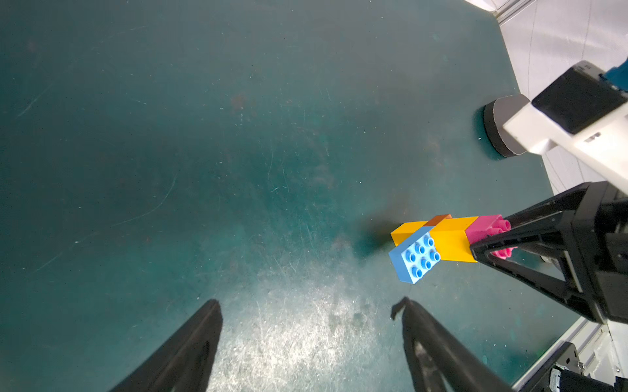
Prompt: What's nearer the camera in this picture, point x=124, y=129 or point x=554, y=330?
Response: Point x=124, y=129, I think.

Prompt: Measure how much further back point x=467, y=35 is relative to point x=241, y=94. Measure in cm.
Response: By about 25.6 cm.

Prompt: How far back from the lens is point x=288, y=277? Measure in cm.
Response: Depth: 22.1 cm.

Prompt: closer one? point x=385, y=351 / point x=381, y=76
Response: Looks like point x=385, y=351.

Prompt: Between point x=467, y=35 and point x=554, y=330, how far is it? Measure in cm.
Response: About 59.0 cm apart.

